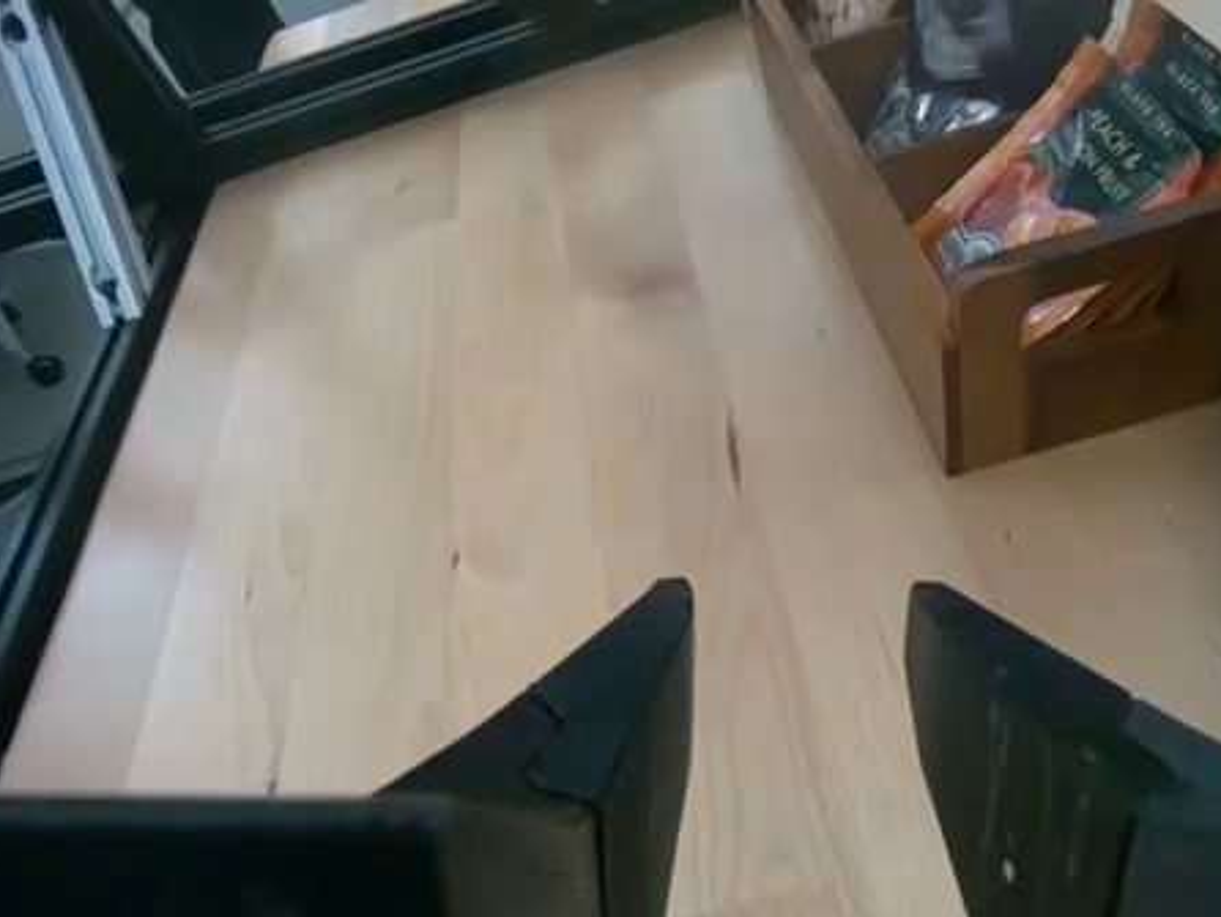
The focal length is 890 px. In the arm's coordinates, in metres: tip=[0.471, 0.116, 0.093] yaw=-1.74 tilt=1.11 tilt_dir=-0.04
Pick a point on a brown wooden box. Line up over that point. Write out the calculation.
Brown wooden box: at (1006, 398)
Where the gripper would land: (901, 900)
Error right in the picture ≈ 0.044 m
Error up in the picture ≈ 0.107 m
Picture right, in the arm's axes = (cos(yaw), sin(yaw)) = (cos(-1.74), sin(-1.74)) = (-0.168, -0.986)
Picture up, in the arm's axes = (-sin(yaw), cos(yaw)) = (0.986, -0.168)
Move = error right · picture right + error up · picture up = 0.044 · (-0.168, -0.986) + 0.107 · (0.986, -0.168) = (0.098, -0.061) m
New position = tip + move = (0.471, 0.116) + (0.098, -0.061) = (0.569, 0.055) m
Length of the move = √(0.098² + (-0.061)²) = 0.115 m
Lined up before moving (within 0.02 m)? 0.115 ≥ 0.02, so no
